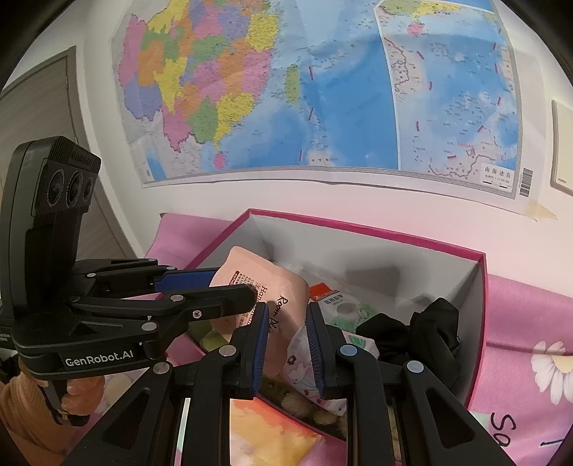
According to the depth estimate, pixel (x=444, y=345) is 0.114m from the camera.
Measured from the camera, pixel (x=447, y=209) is 0.180m away.
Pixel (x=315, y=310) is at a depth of 0.106m.
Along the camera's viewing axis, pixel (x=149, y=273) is 0.129m out.
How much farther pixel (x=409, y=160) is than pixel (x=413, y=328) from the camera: 0.034m.
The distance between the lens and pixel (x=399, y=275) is 0.212m.
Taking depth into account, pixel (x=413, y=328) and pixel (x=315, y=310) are 0.095m apart.
